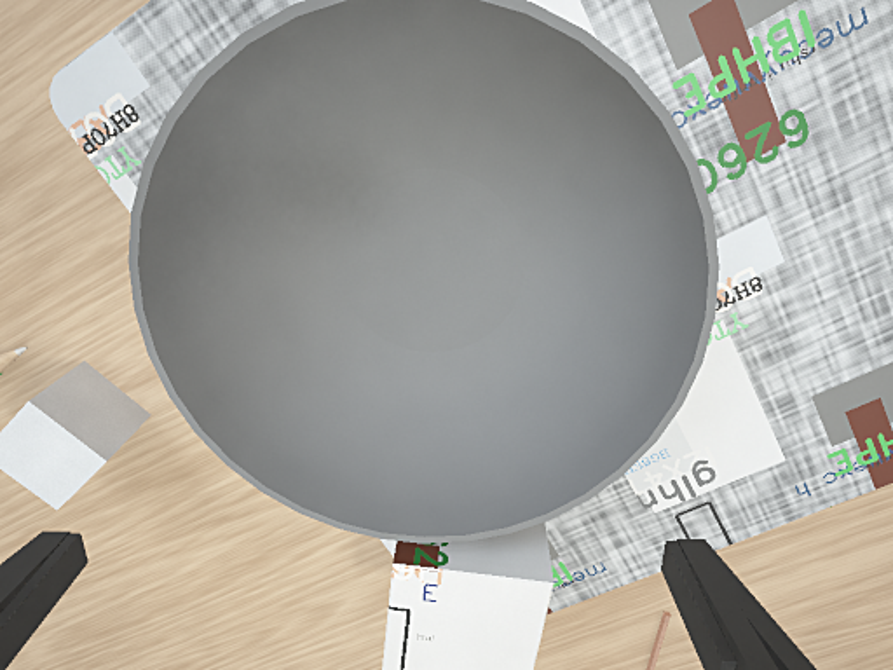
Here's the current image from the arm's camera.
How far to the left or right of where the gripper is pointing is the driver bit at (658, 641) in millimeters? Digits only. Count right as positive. 117
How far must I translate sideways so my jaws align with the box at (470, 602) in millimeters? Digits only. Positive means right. 17
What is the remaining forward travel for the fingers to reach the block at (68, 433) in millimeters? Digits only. 147
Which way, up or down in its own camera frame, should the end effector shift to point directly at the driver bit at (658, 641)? down
